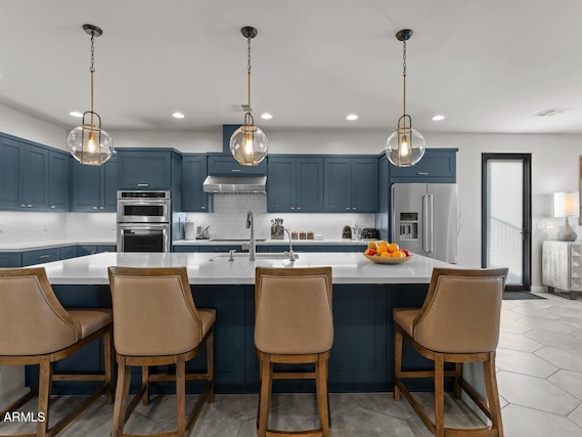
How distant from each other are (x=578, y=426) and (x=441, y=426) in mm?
980

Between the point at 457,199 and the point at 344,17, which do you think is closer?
the point at 344,17

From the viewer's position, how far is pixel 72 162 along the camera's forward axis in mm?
5396

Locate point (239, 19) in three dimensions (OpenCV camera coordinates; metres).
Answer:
(-0.37, -1.44, 2.44)

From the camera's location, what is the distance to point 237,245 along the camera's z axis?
493 cm

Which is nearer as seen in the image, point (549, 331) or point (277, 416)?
point (277, 416)

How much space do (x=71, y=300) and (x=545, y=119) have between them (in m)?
5.99

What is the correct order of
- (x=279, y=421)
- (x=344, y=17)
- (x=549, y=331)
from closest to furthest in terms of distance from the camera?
(x=279, y=421) → (x=344, y=17) → (x=549, y=331)

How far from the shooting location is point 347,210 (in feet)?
17.5

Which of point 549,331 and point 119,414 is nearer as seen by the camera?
point 119,414

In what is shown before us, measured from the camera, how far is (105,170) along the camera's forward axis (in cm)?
534

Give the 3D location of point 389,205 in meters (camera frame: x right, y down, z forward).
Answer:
(1.45, -0.20, 4.90)

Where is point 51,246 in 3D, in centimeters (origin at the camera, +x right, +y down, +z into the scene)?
(-318, 37, 453)

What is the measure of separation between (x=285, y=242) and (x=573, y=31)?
3811 mm

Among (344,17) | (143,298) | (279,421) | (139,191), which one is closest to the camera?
(143,298)

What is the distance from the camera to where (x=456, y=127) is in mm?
5190

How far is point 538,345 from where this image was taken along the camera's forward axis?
3.26 m

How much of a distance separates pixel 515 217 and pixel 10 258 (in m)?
7.30

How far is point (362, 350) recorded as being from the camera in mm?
2294

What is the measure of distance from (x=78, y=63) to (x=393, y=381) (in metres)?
3.82

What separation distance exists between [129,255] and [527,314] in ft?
15.7

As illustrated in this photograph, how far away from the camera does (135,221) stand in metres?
4.93

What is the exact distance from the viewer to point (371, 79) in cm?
344
